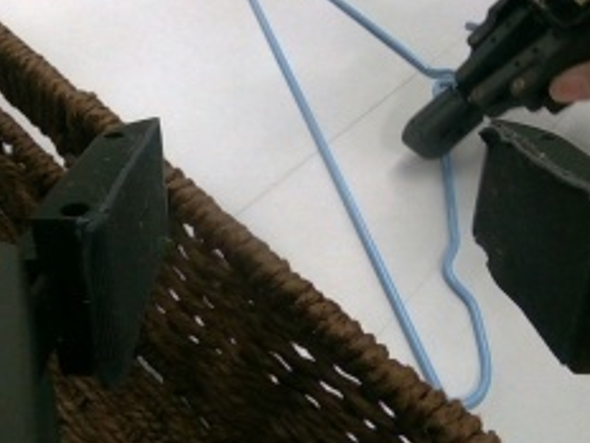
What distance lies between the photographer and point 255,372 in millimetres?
164

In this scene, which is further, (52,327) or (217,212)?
(217,212)

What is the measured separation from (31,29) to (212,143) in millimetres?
136

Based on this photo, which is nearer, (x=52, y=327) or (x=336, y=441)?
(x=52, y=327)

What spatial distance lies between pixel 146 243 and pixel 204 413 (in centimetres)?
13.8

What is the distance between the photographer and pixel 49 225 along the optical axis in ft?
0.245

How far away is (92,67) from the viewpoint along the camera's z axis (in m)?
0.319

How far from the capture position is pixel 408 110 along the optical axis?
0.353 m

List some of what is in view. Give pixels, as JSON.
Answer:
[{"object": "wire", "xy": [347, 189]}]

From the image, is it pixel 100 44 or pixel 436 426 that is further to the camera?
pixel 100 44

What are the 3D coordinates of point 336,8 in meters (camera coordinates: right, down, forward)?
(0.031, -0.155, 0.400)

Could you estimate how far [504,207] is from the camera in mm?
104

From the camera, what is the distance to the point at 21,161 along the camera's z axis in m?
0.208

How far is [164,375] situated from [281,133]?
155 millimetres

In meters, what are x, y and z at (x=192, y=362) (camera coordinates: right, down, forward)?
(-0.036, 0.049, 0.193)

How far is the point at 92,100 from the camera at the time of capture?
0.159m

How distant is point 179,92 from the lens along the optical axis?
1.057 feet

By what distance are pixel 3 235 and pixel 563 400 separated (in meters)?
0.269
